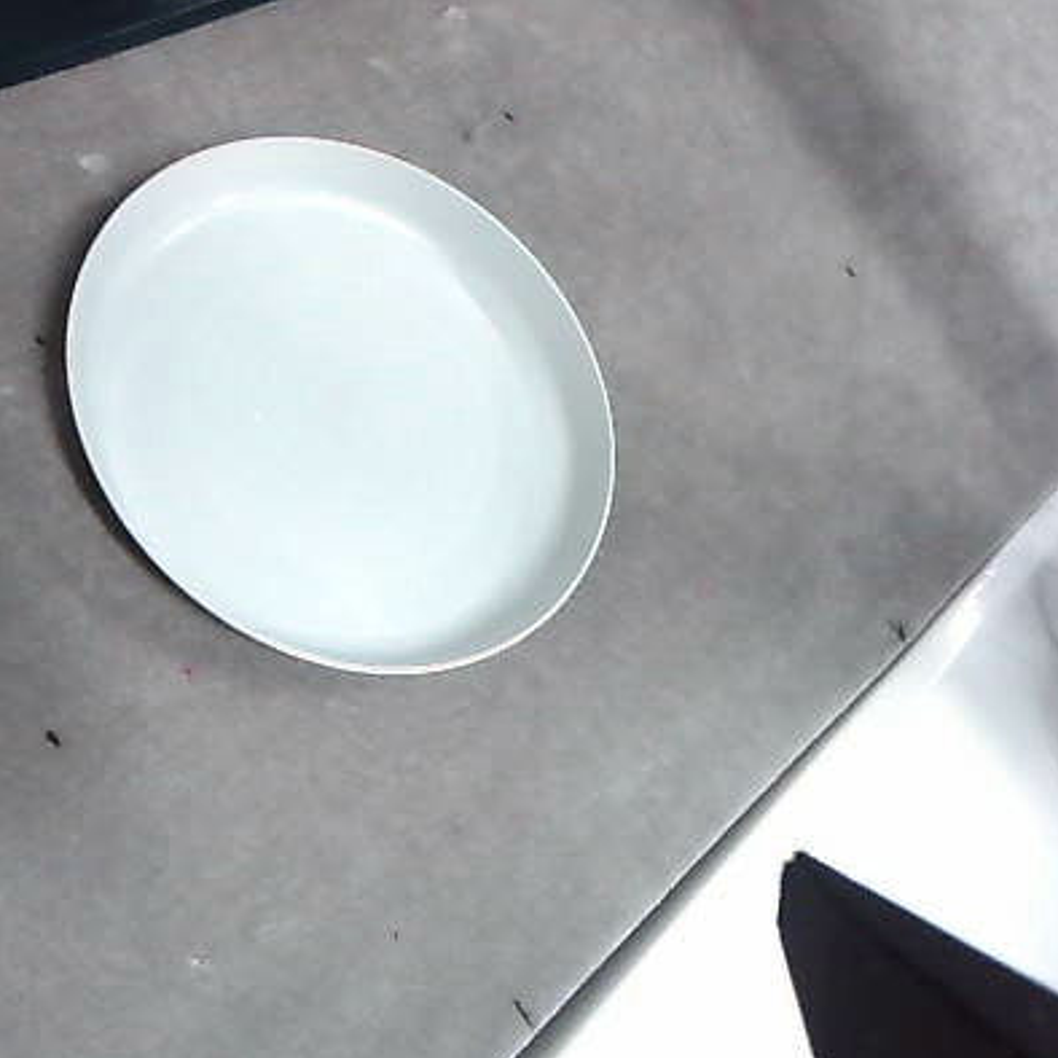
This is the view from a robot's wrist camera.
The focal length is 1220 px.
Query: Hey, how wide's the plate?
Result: 187 millimetres wide.
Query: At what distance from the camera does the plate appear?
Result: The camera is 403 millimetres from the plate.
